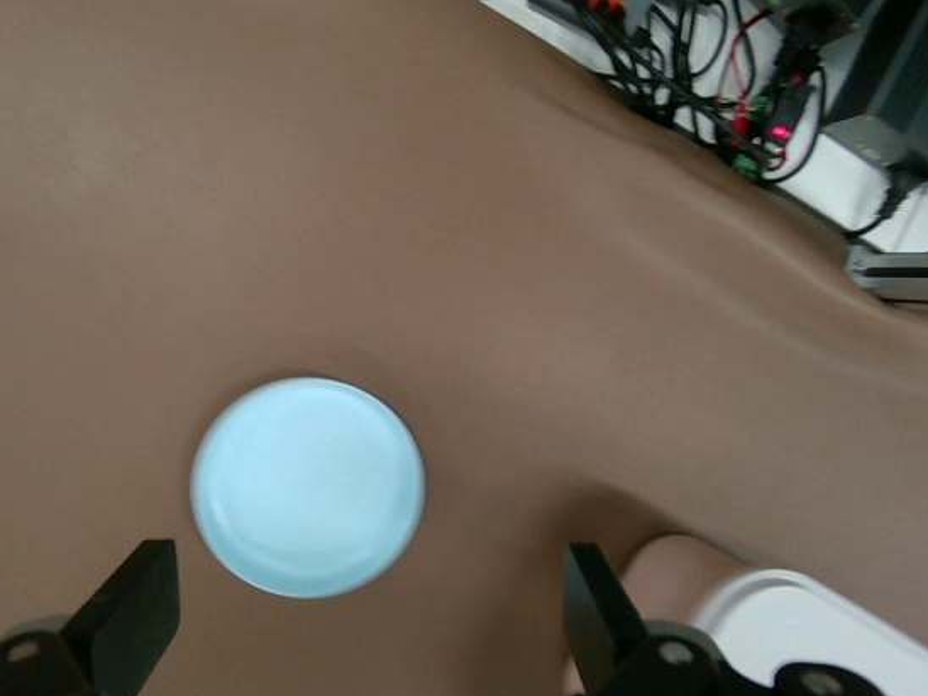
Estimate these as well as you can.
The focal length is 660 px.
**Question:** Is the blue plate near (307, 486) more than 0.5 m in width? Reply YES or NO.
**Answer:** NO

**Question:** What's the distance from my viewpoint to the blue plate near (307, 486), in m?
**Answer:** Estimated at 0.557 m.

